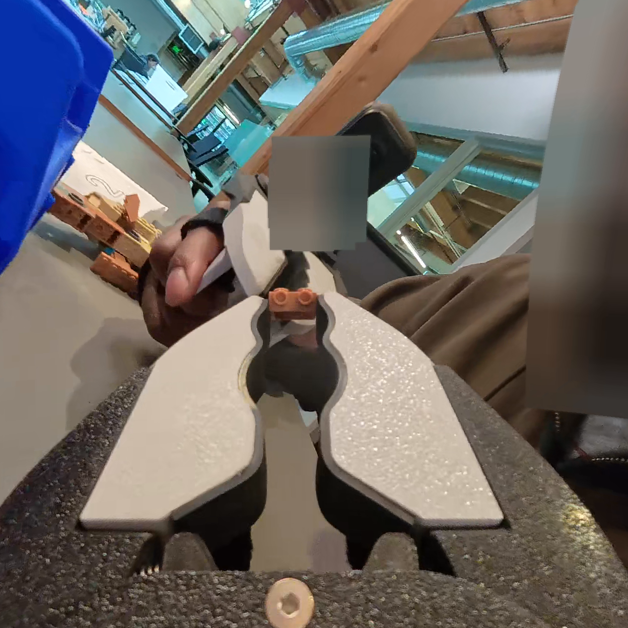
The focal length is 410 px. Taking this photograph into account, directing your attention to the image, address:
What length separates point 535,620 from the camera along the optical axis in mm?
50

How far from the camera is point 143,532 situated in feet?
0.196

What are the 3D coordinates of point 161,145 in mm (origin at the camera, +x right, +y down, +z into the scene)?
(-658, -714, 1719)

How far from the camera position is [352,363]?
0.316ft

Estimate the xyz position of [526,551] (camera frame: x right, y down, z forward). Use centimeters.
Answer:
(3.1, 3.5, 6.0)

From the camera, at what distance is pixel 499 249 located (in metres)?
2.346

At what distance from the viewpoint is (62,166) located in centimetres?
18.9

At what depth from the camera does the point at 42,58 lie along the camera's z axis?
3.39 inches

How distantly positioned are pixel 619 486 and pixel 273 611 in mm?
265

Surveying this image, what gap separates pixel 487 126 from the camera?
3147 mm

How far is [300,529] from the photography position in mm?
264

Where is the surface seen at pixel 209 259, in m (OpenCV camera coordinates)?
(-0.055, -0.027, 0.206)

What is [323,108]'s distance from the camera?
1666 millimetres

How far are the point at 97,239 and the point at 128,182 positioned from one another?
0.229 metres
